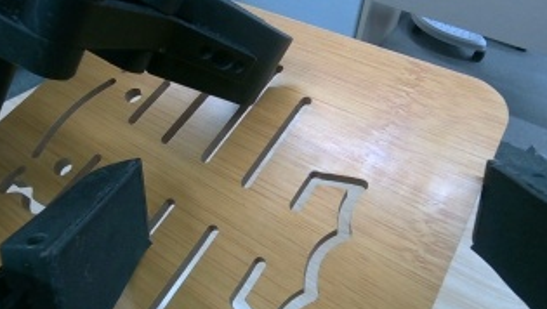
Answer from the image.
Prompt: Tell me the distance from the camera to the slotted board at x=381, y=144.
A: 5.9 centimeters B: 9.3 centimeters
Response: B

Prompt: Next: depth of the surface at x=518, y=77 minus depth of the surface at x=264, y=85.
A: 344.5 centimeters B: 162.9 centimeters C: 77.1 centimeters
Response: B

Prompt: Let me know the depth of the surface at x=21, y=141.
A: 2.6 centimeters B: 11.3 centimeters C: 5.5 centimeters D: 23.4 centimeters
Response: B

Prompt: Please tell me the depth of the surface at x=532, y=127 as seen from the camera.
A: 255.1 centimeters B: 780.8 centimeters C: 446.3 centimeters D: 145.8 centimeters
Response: D

